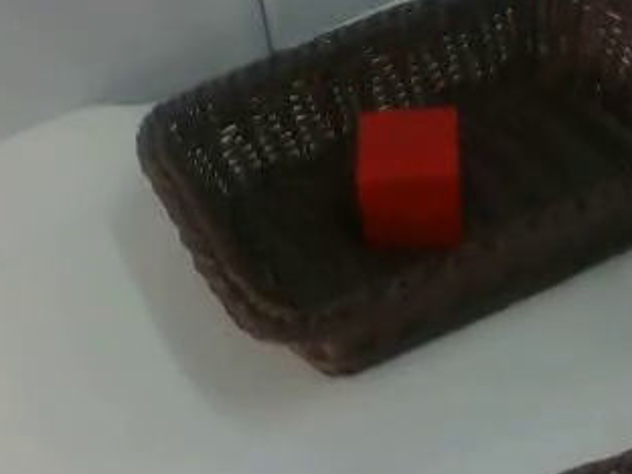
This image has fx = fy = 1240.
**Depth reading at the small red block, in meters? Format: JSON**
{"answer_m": 0.597}

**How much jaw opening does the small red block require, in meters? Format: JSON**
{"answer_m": 0.048}

